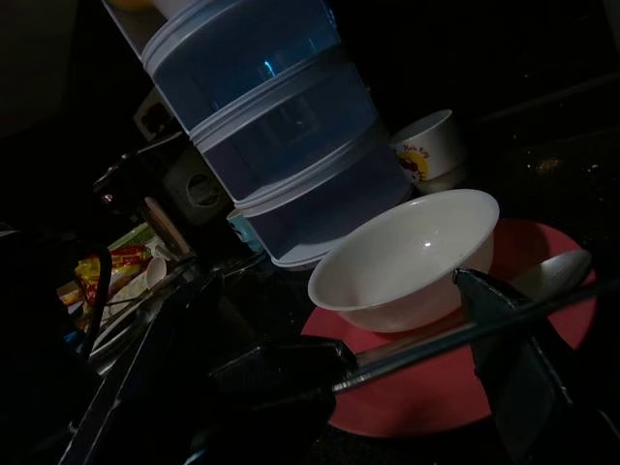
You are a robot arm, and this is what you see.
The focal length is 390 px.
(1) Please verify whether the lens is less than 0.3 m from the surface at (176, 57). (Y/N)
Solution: N
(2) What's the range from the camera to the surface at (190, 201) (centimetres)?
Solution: 73.6 cm
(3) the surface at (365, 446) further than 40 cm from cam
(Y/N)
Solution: N
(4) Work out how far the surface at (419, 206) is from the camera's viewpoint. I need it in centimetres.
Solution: 34.8 cm
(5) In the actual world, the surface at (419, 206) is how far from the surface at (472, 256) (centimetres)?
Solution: 12.9 cm
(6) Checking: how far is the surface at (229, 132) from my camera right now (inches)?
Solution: 18.3 in
